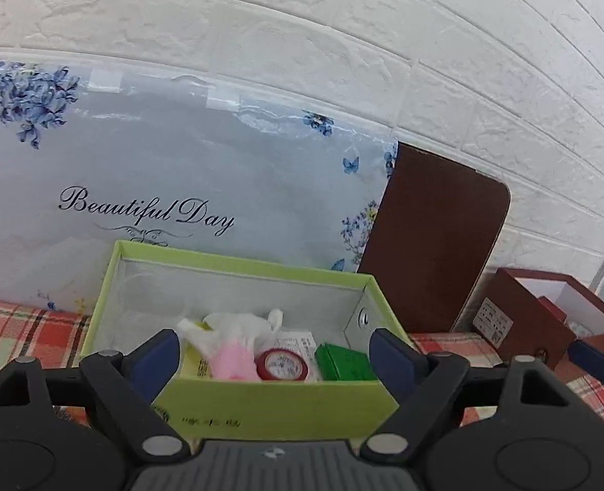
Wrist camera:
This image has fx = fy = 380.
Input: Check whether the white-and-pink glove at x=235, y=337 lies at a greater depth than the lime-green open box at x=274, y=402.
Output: yes
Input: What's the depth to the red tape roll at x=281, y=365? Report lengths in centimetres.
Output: It's roughly 34.3cm from the lens.
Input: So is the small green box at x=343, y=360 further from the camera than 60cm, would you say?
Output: no
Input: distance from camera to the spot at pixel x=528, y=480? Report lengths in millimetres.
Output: Roughly 46mm from the viewpoint.
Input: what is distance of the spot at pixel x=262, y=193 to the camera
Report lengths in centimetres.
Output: Somewhere near 36.4cm.
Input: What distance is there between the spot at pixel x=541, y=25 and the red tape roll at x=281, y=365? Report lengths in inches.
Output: Just about 21.1in.
